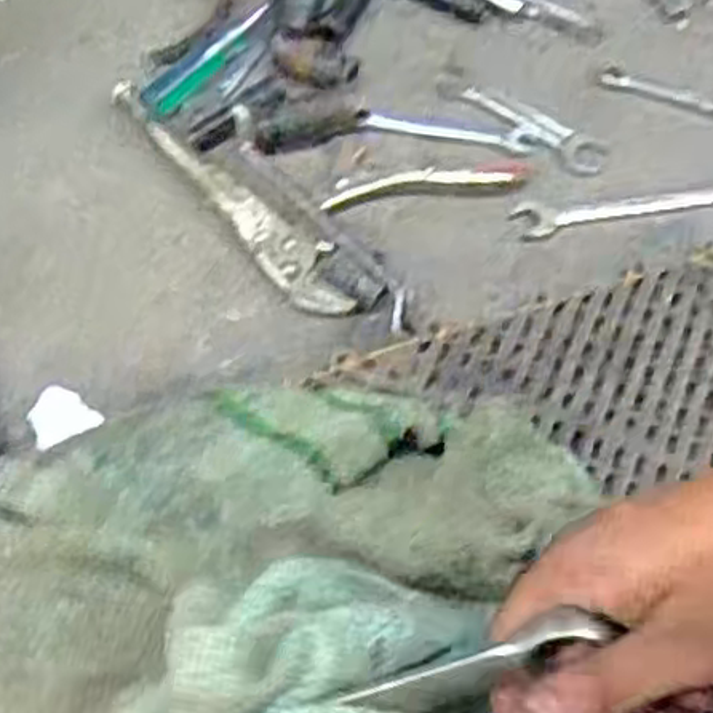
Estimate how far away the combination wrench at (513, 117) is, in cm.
71.9
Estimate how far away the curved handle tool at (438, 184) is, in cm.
68.9
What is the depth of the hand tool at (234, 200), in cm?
67.0
